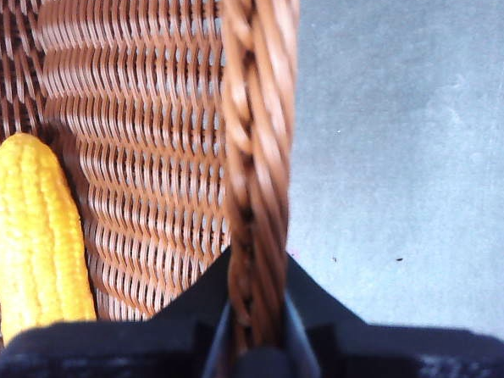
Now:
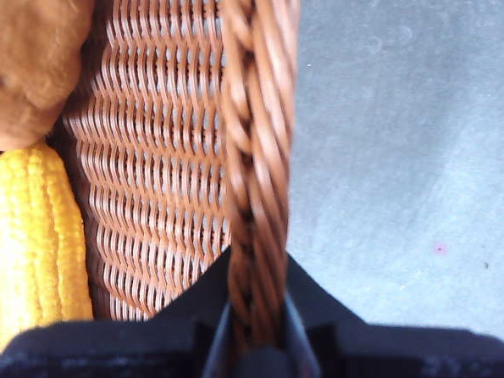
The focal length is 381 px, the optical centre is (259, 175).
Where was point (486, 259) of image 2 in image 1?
[335, 252]
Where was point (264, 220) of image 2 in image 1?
moved
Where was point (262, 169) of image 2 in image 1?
moved
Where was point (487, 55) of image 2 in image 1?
hidden
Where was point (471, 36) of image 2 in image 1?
hidden
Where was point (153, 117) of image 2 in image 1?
moved
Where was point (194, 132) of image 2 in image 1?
moved
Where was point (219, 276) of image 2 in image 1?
on the gripper
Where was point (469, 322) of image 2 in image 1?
hidden
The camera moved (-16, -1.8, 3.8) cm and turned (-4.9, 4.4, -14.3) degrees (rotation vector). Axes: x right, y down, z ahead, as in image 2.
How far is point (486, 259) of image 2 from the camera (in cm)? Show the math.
Same point in image 1: (335, 252)
Lens distortion: small
Without the rotation = (335, 252) rotated by (4.9, -4.4, 14.3) degrees = (288, 231)
Disparity in x = 288 - 486 = -198 px
Pixels from centre = 288 - 259 = 29 px
Depth = (focal length × move right - pixels from centre × move ahead) / disparity = (381 × (-16) - 29 × 3.8) / (-198) = (-6096 - 110.2) / (-198) = -6206.2 / (-198) = 31.3 cm
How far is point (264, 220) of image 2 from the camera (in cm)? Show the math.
Same point in image 1: it moved, so can't triangulate
Estimated depth ≈ 8.4 cm
